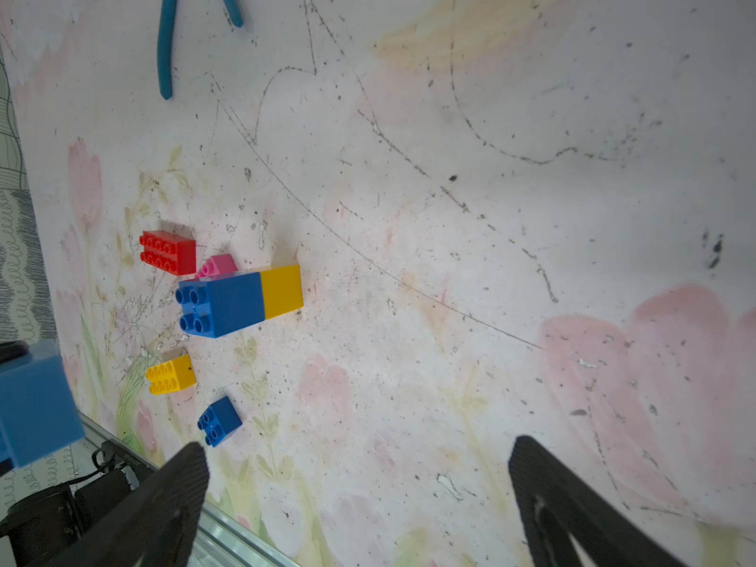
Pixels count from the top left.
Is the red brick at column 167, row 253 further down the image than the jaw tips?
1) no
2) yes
1)
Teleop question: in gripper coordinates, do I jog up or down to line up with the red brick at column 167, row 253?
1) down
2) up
1)
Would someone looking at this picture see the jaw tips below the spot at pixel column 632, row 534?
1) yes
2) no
2)
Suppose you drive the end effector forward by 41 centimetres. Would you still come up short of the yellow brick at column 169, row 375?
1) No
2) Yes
1)
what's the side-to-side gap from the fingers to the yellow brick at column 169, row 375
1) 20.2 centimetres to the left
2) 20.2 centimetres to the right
1)
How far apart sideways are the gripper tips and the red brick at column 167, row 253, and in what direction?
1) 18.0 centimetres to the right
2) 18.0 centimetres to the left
2)
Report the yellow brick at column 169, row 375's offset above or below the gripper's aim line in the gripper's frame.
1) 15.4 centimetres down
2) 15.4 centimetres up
1)
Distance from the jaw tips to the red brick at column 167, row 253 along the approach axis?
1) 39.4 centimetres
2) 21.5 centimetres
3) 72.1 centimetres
2)
